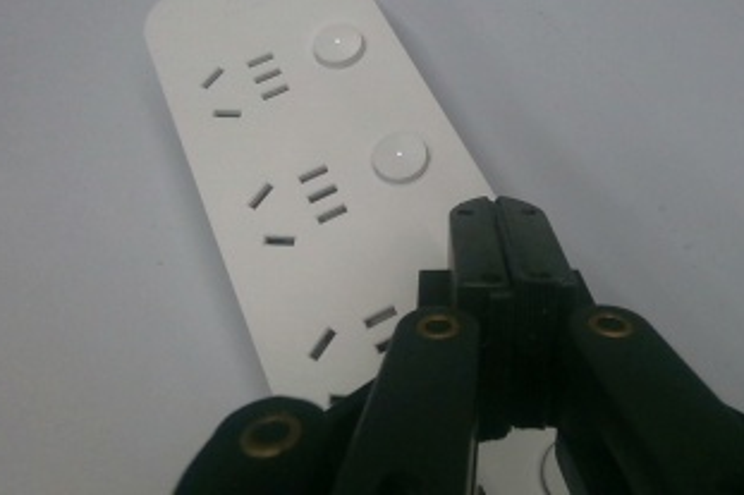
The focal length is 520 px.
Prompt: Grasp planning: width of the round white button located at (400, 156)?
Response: 1.4 centimeters.

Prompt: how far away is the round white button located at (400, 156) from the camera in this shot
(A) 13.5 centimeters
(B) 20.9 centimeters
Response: A

